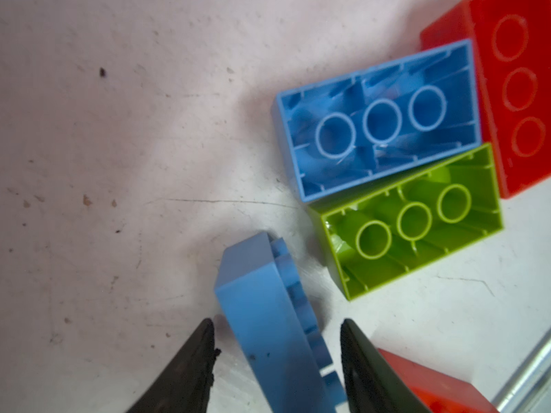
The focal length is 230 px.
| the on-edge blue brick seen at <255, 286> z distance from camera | 66 millimetres |
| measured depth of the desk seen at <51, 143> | 83 millimetres |
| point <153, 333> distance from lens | 100 millimetres |
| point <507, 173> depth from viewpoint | 82 millimetres |
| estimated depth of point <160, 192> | 90 millimetres |
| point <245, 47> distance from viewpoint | 85 millimetres |
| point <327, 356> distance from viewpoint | 77 millimetres |
